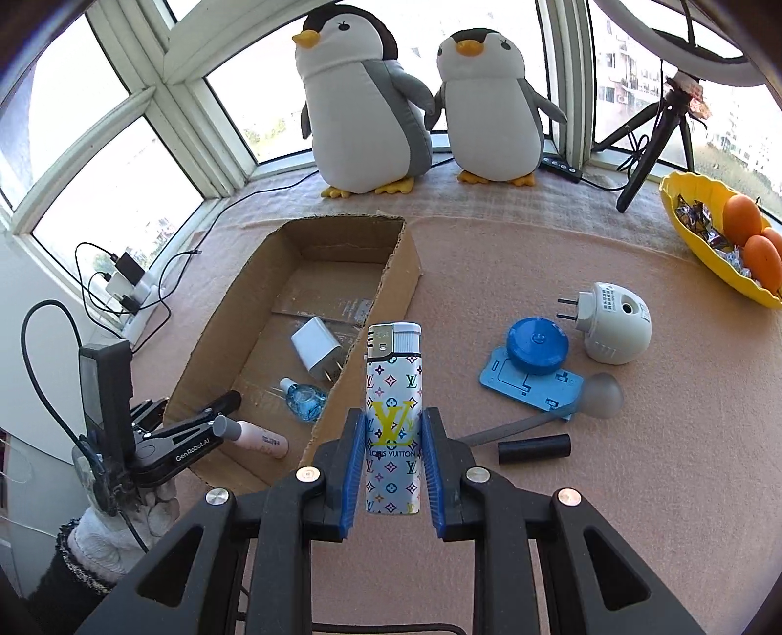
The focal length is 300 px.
To pan the camera from the black cylinder @ column 555, row 446 toward the white patterned lighter, which way should it turn, left or right?
Options: right | left
-> left
From the camera's view, is the claim 'the black cylinder @ column 555, row 446 is not left of the white patterned lighter' mistaken?
Options: yes | no
-> no
Suppose the white patterned lighter and the black cylinder @ column 555, row 446 were shifted, keeping their distances from the camera, so it looked straight through both. Which would be in front, the white patterned lighter or the black cylinder @ column 555, row 446?
Options: the black cylinder | the white patterned lighter
-> the white patterned lighter
If the only one of the white patterned lighter and the black cylinder @ column 555, row 446 left unmoved is the one nearest the lens, is the white patterned lighter left unmoved?
Options: yes | no
-> yes
